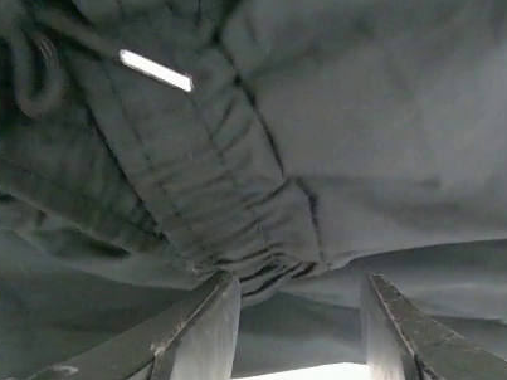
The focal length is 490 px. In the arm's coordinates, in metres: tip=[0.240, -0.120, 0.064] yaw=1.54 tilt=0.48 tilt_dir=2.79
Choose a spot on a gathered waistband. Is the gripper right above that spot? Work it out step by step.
Gathered waistband: at (227, 214)
Where the gripper would land: (289, 247)
Error right in the picture ~ -0.020 m
Error up in the picture ~ 0.015 m
Picture right, in the arm's axes = (cos(yaw), sin(yaw)) = (cos(1.54), sin(1.54)) = (0.031, 1.000)
Picture up, in the arm's axes = (-sin(yaw), cos(yaw)) = (-1.000, 0.031)
Move = error right * picture right + error up * picture up = -0.020 * (0.031, 1.000) + 0.015 * (-1.000, 0.031) = (-0.016, -0.020) m
New position = tip + move = (0.240, -0.120) + (-0.016, -0.020) = (0.224, -0.140) m
Length of the move = sqrt((-0.016)**2 + (-0.020)**2) = 0.026 m
Lined up (within 0.02 m)? 0.026 >= 0.02, so no
